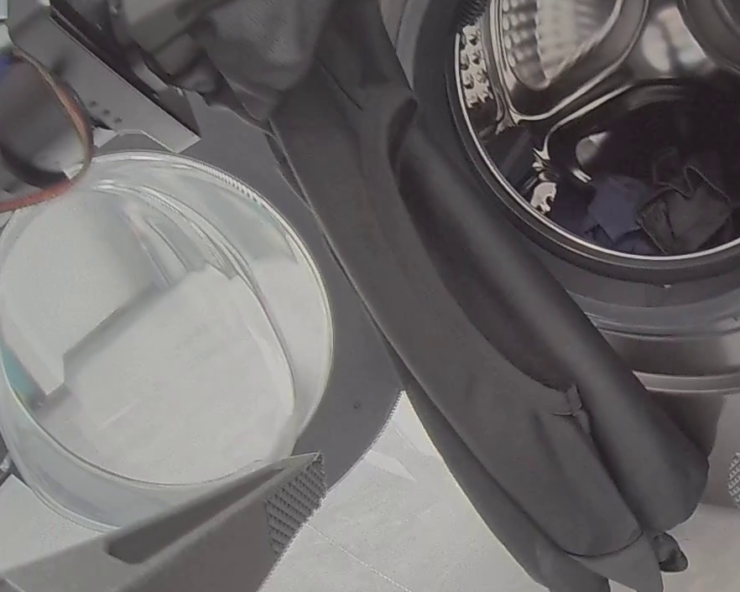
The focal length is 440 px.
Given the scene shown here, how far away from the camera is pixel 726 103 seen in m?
0.329

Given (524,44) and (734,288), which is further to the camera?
(524,44)

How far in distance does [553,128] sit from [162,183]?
469 millimetres

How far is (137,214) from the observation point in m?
0.334

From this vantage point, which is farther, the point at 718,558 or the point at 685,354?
the point at 718,558

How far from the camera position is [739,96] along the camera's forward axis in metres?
0.315

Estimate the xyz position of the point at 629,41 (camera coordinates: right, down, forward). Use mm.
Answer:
(273, -285, 371)

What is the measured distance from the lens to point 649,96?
1.291 ft

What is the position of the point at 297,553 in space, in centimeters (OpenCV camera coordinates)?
(-14.3, 43.1, 71.7)

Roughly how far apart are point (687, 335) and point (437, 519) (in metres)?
0.487

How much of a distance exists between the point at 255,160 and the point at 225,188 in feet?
0.102

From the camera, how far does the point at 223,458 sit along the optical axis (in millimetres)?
420

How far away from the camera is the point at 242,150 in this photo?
33.0cm

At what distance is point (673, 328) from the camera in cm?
26.7

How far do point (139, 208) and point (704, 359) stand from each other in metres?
0.445

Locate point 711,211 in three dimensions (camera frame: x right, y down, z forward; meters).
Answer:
(0.286, -0.068, 0.289)

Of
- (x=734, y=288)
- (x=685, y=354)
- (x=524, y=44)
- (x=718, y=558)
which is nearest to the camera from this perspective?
(x=734, y=288)

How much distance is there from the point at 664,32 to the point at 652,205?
0.209 metres

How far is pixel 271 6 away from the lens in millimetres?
142

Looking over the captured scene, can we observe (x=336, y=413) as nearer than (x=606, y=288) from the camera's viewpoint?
No

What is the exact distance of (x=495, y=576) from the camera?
49.9 cm

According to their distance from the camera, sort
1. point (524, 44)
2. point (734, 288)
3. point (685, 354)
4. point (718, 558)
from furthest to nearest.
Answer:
point (524, 44), point (718, 558), point (685, 354), point (734, 288)

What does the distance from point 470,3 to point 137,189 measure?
0.929 ft
